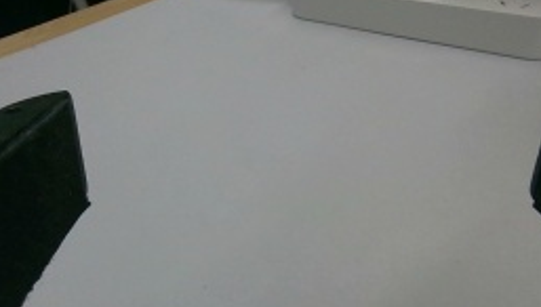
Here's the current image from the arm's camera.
> What's the depth to pixel (x=72, y=186), in cm?
8.5 centimetres
> Quick check: how far is pixel (x=17, y=297) from pixel (x=396, y=169), in cm?
20.1 centimetres
> Next: pixel (x=253, y=202) or pixel (x=17, y=297), which is closer to the camera?
pixel (x=17, y=297)
> I'd like the distance from the camera to pixel (x=396, y=169). [cm]
24.2 centimetres
> Is it pixel (x=531, y=97) or pixel (x=312, y=80) that's closer to the camera?
pixel (x=531, y=97)
> Give the depth of pixel (x=502, y=85) relative to the camera. [cm]
28.3 centimetres
> How long would a straight line from pixel (x=253, y=202) to pixel (x=502, y=85) be, in cm?
17.5 centimetres
> How far off is pixel (x=312, y=80) from pixel (x=531, y=97), in cm?
13.6 centimetres
